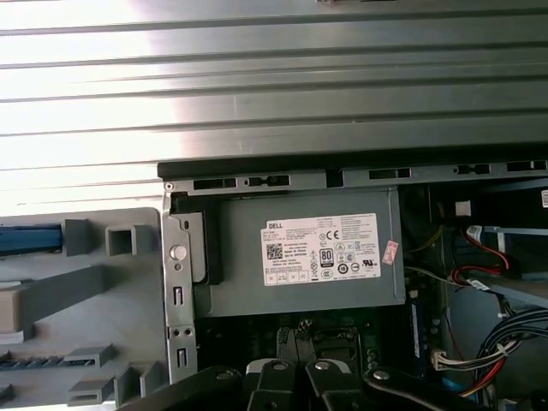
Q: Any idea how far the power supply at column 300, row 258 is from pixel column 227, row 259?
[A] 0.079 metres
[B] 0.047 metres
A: [B] 0.047 metres
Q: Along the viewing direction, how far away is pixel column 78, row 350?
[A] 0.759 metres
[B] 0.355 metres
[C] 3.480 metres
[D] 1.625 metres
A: [B] 0.355 metres
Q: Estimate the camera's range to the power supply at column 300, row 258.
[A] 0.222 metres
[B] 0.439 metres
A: [A] 0.222 metres
